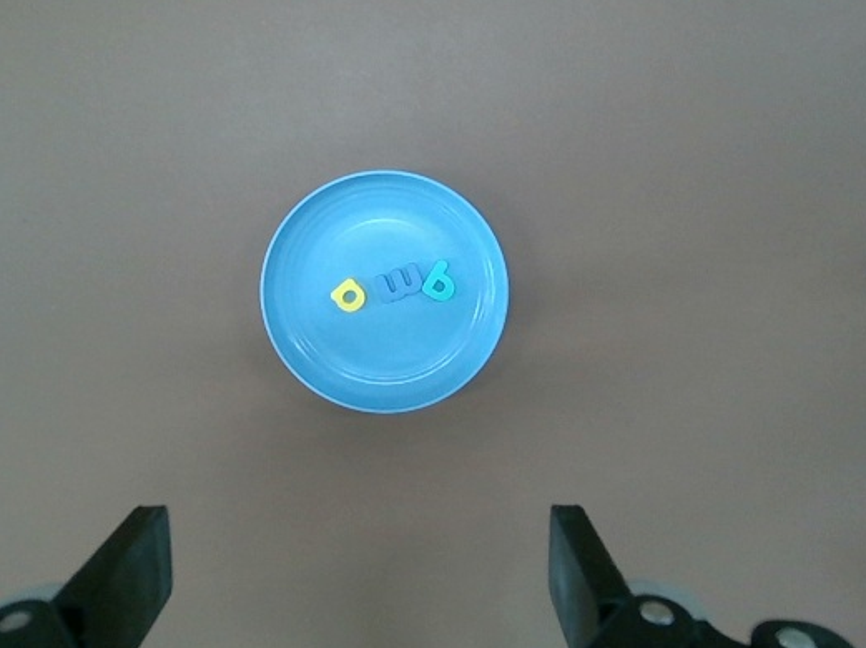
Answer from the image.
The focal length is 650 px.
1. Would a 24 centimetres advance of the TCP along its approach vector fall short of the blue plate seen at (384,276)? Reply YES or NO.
YES
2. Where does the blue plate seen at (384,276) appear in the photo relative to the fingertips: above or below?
above
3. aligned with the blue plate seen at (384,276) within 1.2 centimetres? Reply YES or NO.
NO
